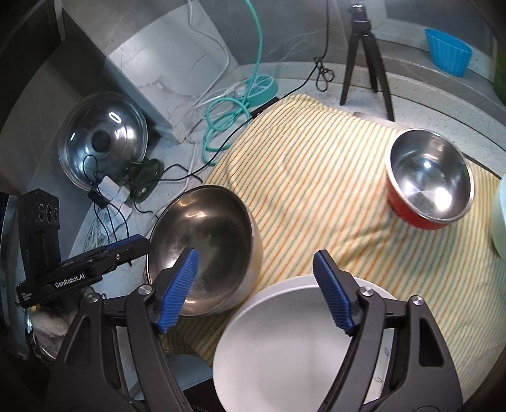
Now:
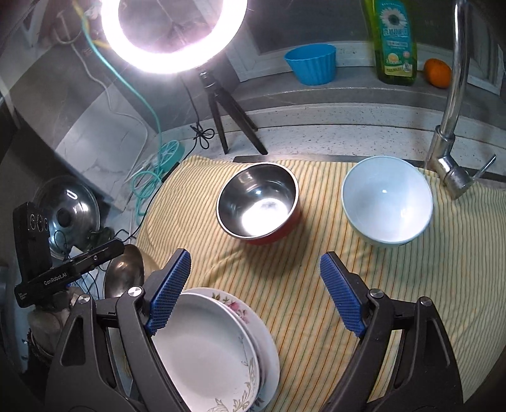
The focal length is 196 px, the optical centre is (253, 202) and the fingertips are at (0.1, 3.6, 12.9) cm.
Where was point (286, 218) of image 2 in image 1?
[461, 208]
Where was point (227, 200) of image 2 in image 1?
[396, 158]
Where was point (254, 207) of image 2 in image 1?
[416, 179]
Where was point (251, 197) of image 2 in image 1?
[416, 166]
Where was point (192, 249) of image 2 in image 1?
[313, 213]
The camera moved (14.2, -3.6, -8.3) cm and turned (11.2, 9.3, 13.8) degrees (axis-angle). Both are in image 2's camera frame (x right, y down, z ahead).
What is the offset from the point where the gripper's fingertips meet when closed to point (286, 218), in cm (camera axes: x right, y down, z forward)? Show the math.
In image 1: (461, 208)
Lens distortion: too large to triangulate
Estimated depth ≈ 20.9 cm
Right of the camera = (x − centre x) × depth / focal length = (286 − 253) × 20.9 / 196 = 3.5 cm
Down from the camera = (y − centre y) × depth / focal length = (218 − 202) × 20.9 / 196 = 1.7 cm
From the fingertips = (right, down, depth) − fingertips = (3.5, 1.7, 20.9) − (0.1, 3.6, 12.9) = (3.4, -1.9, 8.0) cm
Is that point where the fingertips would close? no
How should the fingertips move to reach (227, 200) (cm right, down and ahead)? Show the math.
In image 1: (396, 158)
Lens distortion: too large to triangulate
Estimated depth ≈ 27.3 cm
Right of the camera = (x − centre x) × depth / focal length = (227 − 253) × 27.3 / 196 = -3.6 cm
Down from the camera = (y − centre y) × depth / focal length = (200 − 202) × 27.3 / 196 = -0.3 cm
From the fingertips = (right, down, depth) − fingertips = (-3.6, -0.3, 27.3) − (0.1, 3.6, 12.9) = (-3.7, -3.9, 14.4) cm
Is that point where the fingertips would close? no
